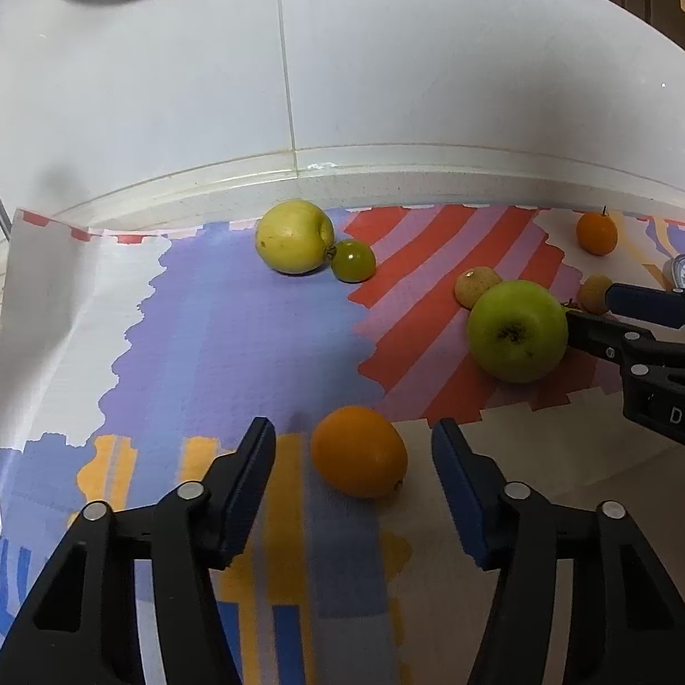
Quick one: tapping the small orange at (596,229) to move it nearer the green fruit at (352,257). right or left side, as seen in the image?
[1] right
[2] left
1
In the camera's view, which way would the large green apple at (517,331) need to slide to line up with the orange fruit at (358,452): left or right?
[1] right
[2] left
2
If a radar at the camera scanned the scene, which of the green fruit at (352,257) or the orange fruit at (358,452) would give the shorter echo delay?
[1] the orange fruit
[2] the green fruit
1
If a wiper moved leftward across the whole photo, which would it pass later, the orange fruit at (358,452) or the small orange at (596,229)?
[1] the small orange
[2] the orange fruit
2
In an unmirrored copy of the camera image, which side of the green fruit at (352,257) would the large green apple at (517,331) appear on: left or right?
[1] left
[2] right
2
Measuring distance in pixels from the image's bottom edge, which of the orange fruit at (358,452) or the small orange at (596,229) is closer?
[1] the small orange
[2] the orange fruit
2
